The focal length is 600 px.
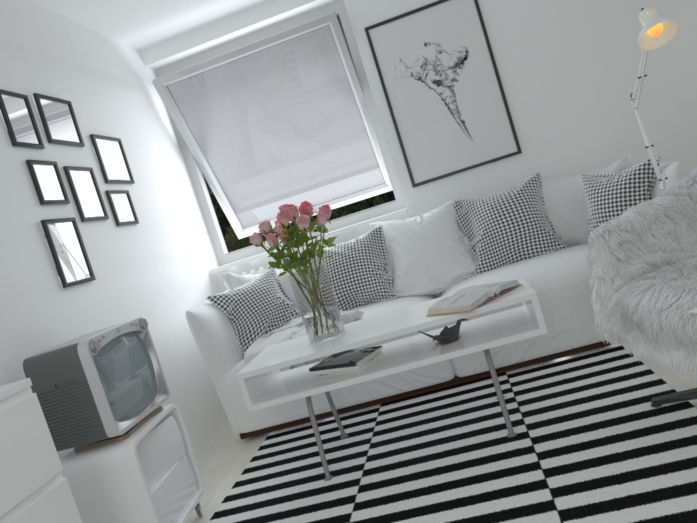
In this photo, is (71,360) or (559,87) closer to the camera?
(71,360)

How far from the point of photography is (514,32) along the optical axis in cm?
378

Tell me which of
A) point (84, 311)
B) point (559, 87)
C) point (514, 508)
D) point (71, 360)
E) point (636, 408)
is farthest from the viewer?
point (559, 87)

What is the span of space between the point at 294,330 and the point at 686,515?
82.0 inches

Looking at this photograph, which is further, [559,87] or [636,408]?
[559,87]

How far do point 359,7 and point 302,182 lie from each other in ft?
4.19

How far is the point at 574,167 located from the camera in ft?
12.5

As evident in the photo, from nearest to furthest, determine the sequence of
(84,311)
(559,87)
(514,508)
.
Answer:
1. (514,508)
2. (84,311)
3. (559,87)

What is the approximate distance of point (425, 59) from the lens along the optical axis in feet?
12.7

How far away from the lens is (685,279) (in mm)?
1857

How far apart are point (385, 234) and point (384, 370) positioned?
4.79ft

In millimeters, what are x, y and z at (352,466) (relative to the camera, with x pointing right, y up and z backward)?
(15, -840, -2472)

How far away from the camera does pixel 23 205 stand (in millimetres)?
2525

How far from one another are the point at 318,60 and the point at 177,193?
4.23 feet

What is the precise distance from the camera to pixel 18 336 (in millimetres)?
2281

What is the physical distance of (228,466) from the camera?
9.63ft

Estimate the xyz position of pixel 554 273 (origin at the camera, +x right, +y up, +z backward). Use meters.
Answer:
(1.00, -0.06, -2.93)

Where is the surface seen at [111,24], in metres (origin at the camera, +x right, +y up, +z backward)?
(-1.41, 1.40, -3.58)

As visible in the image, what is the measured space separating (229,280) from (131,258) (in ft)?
2.06

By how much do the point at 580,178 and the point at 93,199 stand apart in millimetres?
2551

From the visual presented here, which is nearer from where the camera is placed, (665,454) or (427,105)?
(665,454)

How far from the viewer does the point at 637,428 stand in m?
2.05

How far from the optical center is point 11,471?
1.51 metres
